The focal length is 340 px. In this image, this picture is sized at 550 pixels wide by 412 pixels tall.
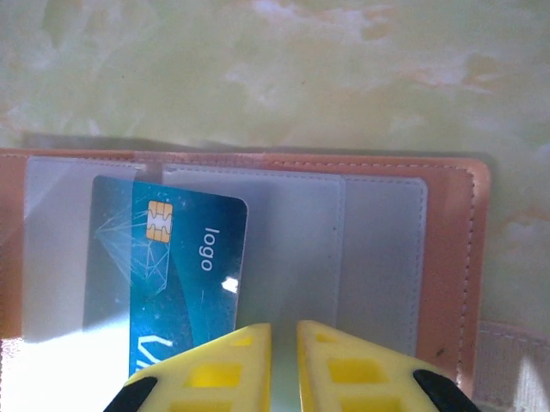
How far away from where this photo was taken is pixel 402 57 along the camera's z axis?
0.294 feet

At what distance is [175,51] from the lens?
109 millimetres

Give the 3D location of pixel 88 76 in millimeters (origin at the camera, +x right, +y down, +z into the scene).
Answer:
(-68, -47, 119)

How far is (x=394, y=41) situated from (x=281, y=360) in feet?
0.318

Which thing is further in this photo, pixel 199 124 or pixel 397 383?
pixel 199 124

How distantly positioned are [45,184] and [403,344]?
0.425 feet

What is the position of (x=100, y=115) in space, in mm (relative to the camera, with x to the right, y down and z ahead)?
(-63, -33, 118)

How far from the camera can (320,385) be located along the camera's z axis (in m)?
0.060

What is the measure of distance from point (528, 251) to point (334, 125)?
0.059 meters

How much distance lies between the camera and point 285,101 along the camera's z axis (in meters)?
0.099

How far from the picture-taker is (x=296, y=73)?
9.8 centimetres

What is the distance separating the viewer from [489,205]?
85 millimetres

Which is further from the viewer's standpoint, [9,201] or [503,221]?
[9,201]

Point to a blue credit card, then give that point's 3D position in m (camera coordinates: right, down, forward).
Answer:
(184, 274), at (-0.028, 0.021, 0.102)

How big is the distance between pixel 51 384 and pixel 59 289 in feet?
0.119

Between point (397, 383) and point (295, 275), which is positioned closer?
point (397, 383)

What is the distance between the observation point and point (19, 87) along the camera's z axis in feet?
0.422

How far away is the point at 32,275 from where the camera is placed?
122 millimetres
